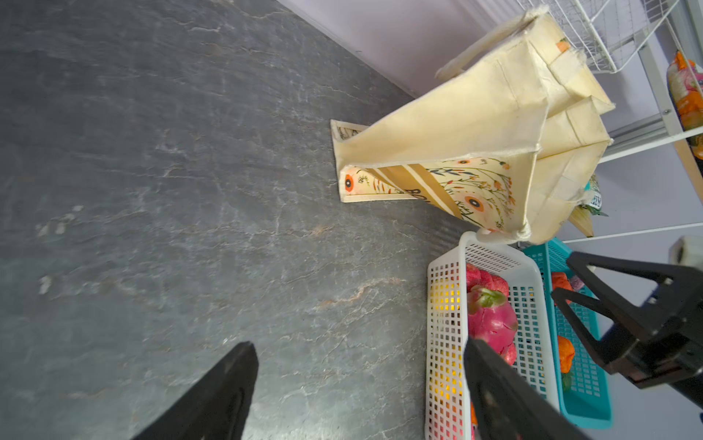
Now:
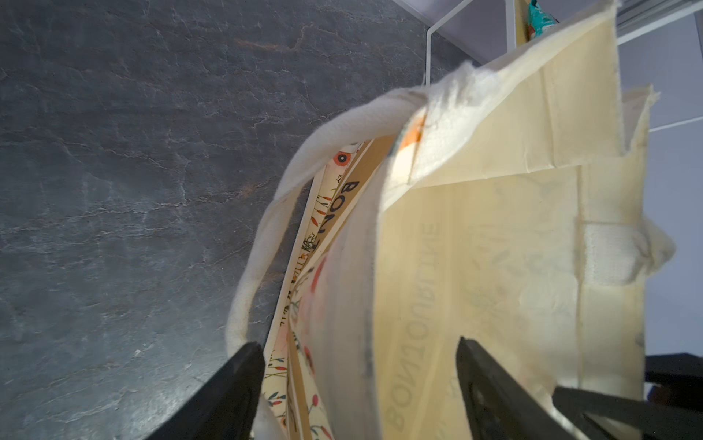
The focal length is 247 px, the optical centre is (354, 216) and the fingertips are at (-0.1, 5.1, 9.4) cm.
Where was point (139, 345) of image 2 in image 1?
[227, 335]
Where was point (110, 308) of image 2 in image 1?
[216, 300]
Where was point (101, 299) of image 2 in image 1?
[212, 292]
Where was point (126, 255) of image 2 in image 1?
[234, 263]
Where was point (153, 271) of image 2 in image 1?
[248, 279]
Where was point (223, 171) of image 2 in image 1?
[304, 214]
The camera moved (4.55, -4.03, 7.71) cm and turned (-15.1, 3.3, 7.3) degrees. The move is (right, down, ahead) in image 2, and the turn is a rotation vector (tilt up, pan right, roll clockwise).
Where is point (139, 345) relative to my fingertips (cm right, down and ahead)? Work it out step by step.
Match in image 1: (227, 335)
Lens distortion: small
Without the rotation = (227, 335) rotated by (15.1, -3.3, -7.3) degrees = (233, 279)
Parallax in x = 233 - 139 = 94 px
Pixels from centre = 233 - 354 = -121 px
Depth = (focal length * move right - pixels from centre * move ahead) / parallax = (247 * 4.55 - (-121) * 7.71) / 94 = (1123.85 - (-932.91)) / 94 = 2056.76 / 94 = 21.9 cm
Right of the camera: about -19.2 cm
Down from the camera: about 10.7 cm
From the fingertips = (right, down, depth) - fingertips = (-19.2, 10.7, 21.9) - (-0.1, 5.1, 9.4) = (-19.1, 5.6, 12.5) cm
Would closing now pinch that exact spot? no
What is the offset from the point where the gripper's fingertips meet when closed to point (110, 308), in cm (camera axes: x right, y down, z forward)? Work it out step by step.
Match in image 1: (216, 300)
Lens distortion: small
Without the rotation = (216, 300) rotated by (15.1, -3.3, -7.3) degrees = (213, 250)
Parallax in x = 213 - 110 = 103 px
Pixels from centre = 213 - 354 = -141 px
Depth = (focal length * move right - pixels from centre * move ahead) / parallax = (247 * 4.55 - (-141) * 7.71) / 103 = (1123.85 - (-1087.11)) / 103 = 2210.96 / 103 = 21.5 cm
Right of the camera: about -21.4 cm
Down from the camera: about 7.5 cm
From the fingertips = (right, down, depth) - fingertips = (-21.4, 7.5, 21.5) - (-0.1, 5.1, 9.4) = (-21.3, 2.4, 12.1) cm
Would closing now pinch that exact spot? no
